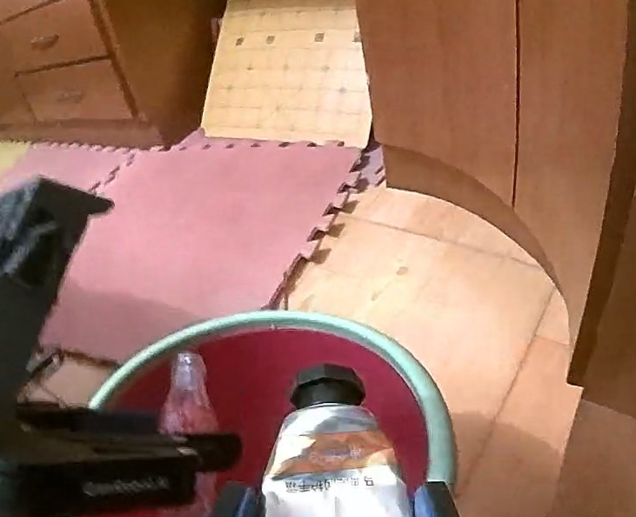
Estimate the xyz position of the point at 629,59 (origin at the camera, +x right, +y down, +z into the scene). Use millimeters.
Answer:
(172, -121, 254)

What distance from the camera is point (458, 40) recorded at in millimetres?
605

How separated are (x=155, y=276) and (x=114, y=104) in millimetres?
565

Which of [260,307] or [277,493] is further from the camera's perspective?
[260,307]

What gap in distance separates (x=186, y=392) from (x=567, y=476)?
0.988 feet

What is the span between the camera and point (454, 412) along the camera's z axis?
1.879 ft

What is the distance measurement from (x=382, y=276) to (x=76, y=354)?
1.593 feet

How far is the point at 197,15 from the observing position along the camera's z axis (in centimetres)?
121.3

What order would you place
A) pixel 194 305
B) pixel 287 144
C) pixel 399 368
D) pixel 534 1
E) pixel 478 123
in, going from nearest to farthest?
pixel 399 368
pixel 534 1
pixel 478 123
pixel 194 305
pixel 287 144

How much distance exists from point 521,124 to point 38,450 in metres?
0.57

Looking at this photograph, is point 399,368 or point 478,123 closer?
point 399,368

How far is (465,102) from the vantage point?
0.66m

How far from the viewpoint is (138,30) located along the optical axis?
43.10 inches

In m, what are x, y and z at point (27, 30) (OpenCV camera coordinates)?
(-0.751, -0.632, 1.171)

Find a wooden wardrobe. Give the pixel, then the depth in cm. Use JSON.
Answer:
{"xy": [451, 36], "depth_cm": 61.1}

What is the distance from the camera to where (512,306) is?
67.6 centimetres

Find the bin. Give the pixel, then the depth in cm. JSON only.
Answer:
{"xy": [425, 385], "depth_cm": 29.8}

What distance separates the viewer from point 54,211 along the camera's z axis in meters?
0.15

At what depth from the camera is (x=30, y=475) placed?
0.418 ft
